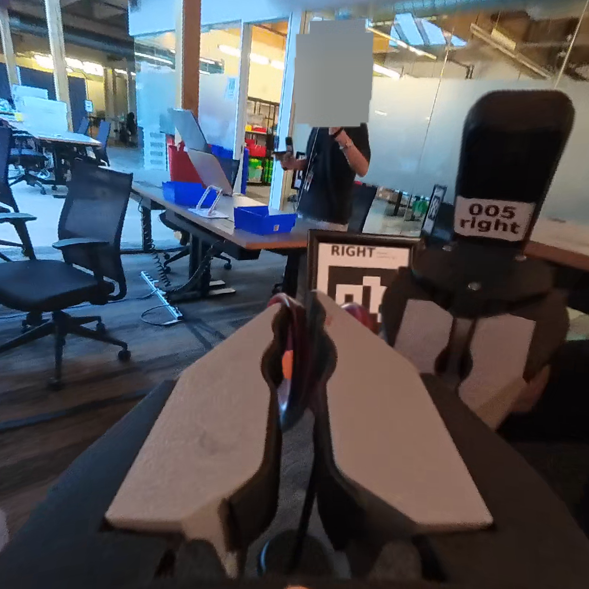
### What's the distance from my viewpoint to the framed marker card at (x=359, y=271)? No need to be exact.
82 centimeters

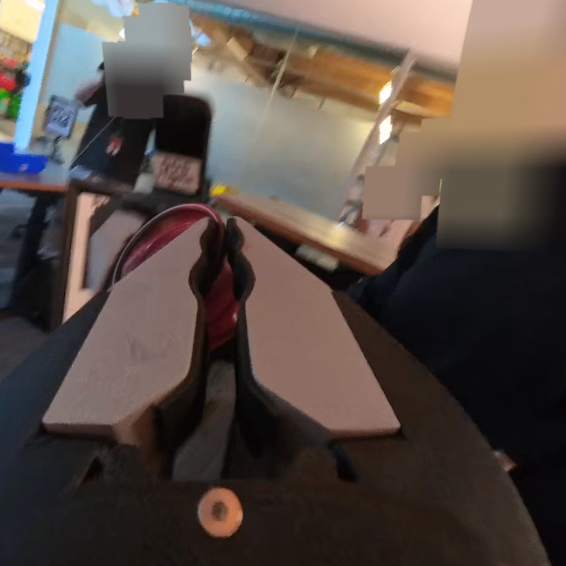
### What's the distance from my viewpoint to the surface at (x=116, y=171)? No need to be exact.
74 centimeters

